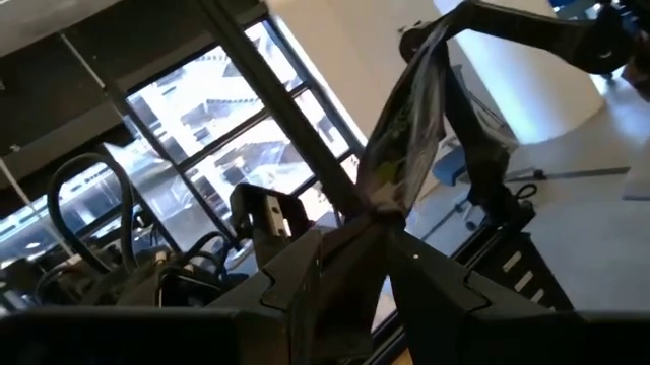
Q1. How far is the dark sachet at column 381, row 203 in front of your fingers, counting only the direction they point? Answer in a sentence.
A1. The axial distance from the jaws to the dark sachet at column 381, row 203 is 3.6 cm.

Q2. left/right distance from the fingertips to the dark sachet at column 381, row 203
Answer in a sentence.
A2. Centering the tool tip on the dark sachet at column 381, row 203 calls for a sideways translation of 1.3 cm right.

